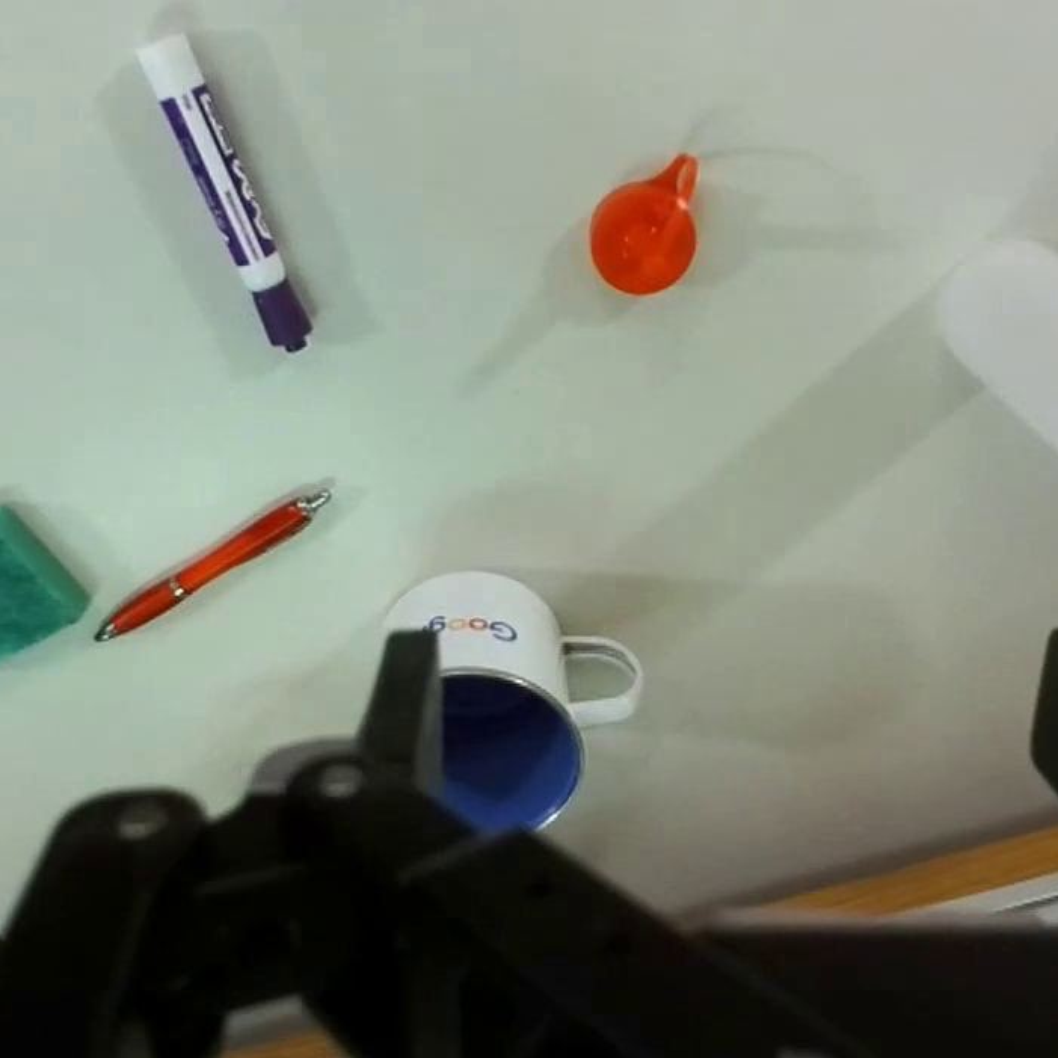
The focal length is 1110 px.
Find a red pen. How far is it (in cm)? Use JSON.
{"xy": [213, 566], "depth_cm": 49.5}
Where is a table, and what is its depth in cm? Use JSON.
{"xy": [5, 228], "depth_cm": 42.9}
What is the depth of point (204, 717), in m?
0.551
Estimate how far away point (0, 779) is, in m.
0.565
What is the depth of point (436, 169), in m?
0.423
